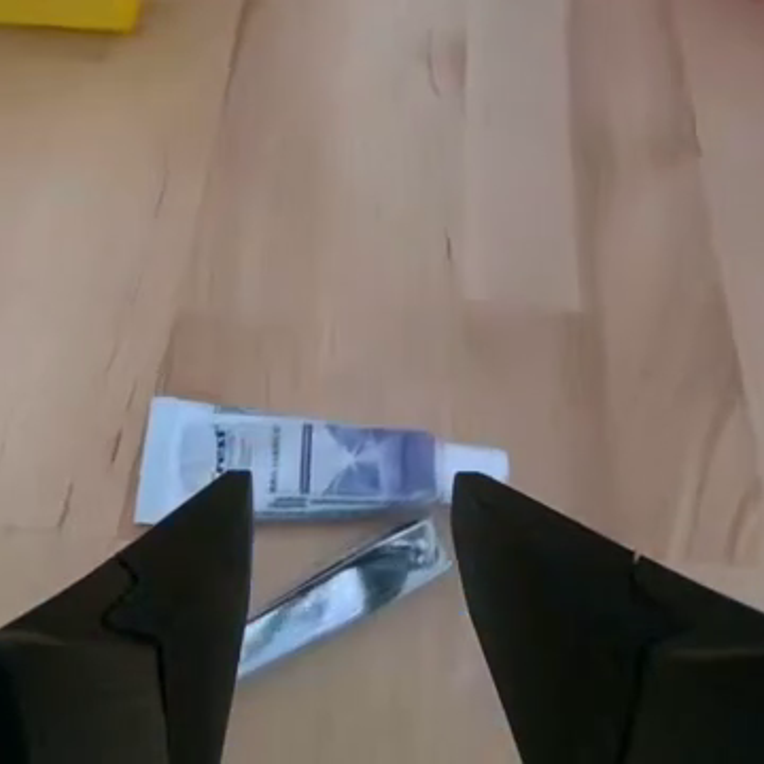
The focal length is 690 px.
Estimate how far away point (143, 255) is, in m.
0.225
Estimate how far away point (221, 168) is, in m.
0.242
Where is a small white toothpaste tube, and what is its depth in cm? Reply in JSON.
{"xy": [334, 470], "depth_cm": 18.5}
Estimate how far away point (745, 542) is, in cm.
19.9
